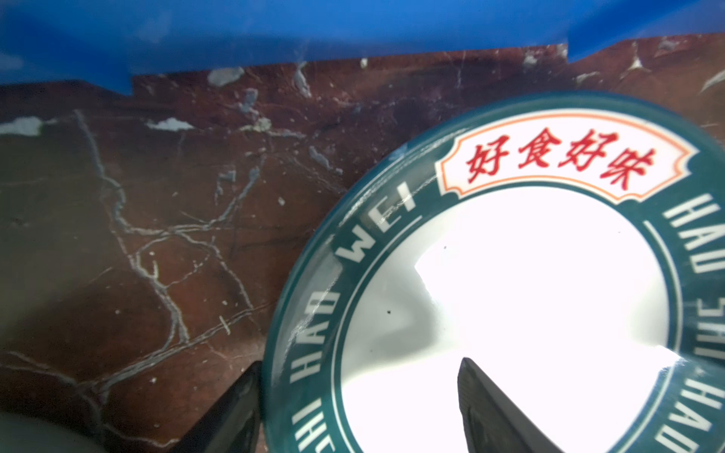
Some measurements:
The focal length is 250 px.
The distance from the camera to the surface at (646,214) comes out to 10 centimetres.
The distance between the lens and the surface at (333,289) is 9 centimetres.
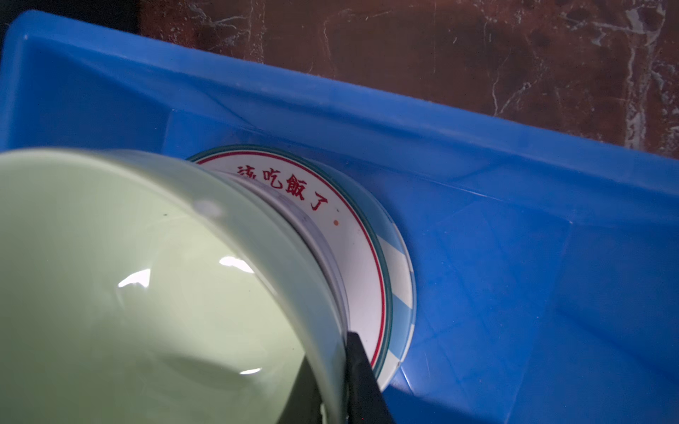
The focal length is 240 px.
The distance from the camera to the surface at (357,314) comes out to 16 centimetres.
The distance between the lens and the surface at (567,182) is 10 centimetres.
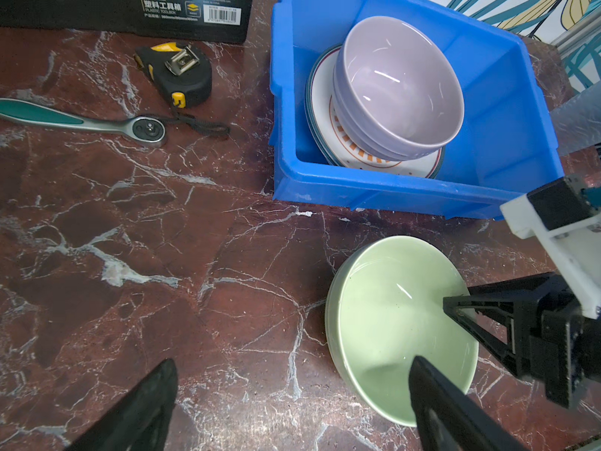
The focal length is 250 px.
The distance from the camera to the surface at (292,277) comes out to 28 centimetres.
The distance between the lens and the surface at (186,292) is 24 centimetres.
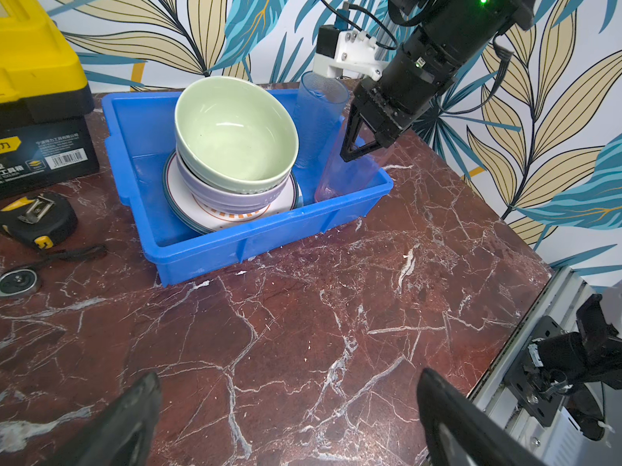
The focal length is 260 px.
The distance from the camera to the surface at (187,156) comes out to 28 centimetres.
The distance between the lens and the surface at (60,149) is 30 centimetres.
